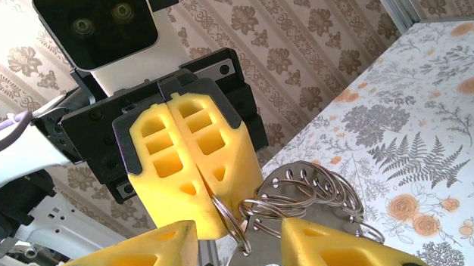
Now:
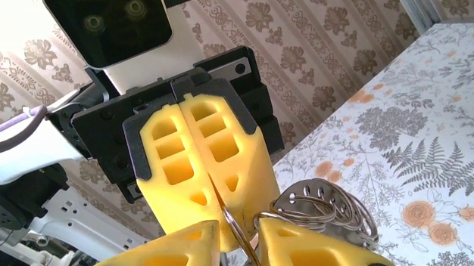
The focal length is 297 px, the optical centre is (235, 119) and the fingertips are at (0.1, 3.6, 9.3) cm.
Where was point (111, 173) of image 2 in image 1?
[100, 174]
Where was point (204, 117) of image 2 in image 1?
[191, 114]
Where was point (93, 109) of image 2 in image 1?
[81, 111]
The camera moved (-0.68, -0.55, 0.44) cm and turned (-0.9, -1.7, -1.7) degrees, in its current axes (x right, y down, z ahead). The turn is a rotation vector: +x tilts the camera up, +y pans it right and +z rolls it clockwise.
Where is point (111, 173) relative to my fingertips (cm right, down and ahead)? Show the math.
Same point in image 1: (100, 174)
Lens distortion: small
Corrected for the turn = (100, 174) rotated by (0.9, 1.7, 1.7) degrees = (109, 165)
Parallax in y = 165 - 173 = -8 px, too small to triangulate
Depth by eye ~ 15.8 cm
Right of the camera = (x - centre x) * depth / focal length = (111 - 235) * 15.8 / 297 = -6.6 cm
Down from the camera = (y - centre y) * depth / focal length = (173 - 119) * 15.8 / 297 = 2.9 cm
From the fingertips = (right, down, depth) - fingertips = (-6.6, 2.9, 15.8) - (0.1, 3.6, 9.3) = (-6.7, -0.7, 6.5) cm
Would the fingertips close on that exact spot? no
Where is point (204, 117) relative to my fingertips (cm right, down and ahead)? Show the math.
Same point in image 1: (191, 114)
Lens distortion: small
Corrected for the turn = (191, 114) rotated by (0.9, 1.7, 1.7) degrees = (200, 108)
Parallax in y = 108 - 117 = -9 px, too small to triangulate
Depth by eye ~ 13.4 cm
Right of the camera = (x - centre x) * depth / focal length = (204 - 235) * 13.4 / 297 = -1.4 cm
Down from the camera = (y - centre y) * depth / focal length = (117 - 119) * 13.4 / 297 = -0.1 cm
From the fingertips = (right, down, depth) - fingertips = (-1.4, -0.1, 13.4) - (0.1, 3.6, 9.3) = (-1.5, -3.7, 4.1) cm
Would the fingertips close on that exact spot? no
